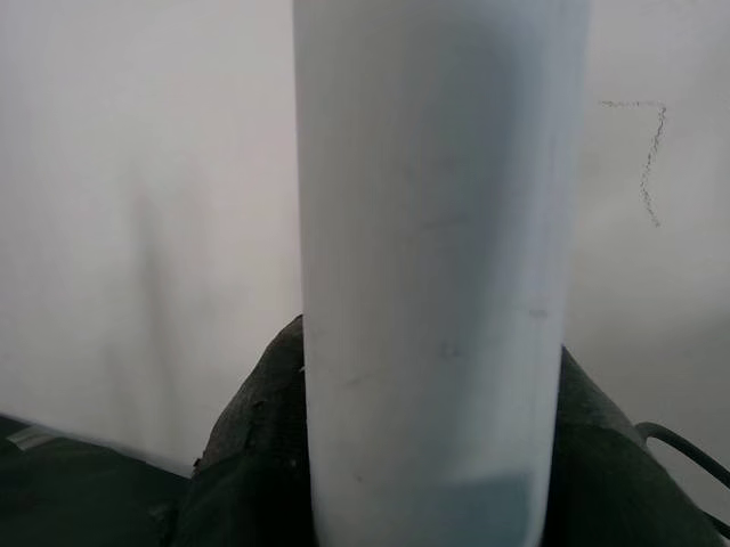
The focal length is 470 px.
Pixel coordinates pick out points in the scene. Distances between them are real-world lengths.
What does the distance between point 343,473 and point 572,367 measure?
4.0cm

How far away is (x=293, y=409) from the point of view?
6.6 cm

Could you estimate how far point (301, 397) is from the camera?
0.068m

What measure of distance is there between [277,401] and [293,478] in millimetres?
11

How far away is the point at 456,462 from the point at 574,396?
2.3 centimetres

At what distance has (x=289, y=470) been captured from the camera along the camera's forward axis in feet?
0.201

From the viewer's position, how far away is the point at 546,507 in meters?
0.063

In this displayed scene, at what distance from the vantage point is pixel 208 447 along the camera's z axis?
64 millimetres

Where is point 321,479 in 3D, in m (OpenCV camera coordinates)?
(-0.006, 0.028, 0.062)

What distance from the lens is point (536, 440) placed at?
61 mm

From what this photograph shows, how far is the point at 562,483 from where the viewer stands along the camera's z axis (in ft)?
0.204

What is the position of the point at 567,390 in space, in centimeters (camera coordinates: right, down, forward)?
(3.0, 1.7, 6.8)

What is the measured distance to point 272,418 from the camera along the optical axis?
0.211ft
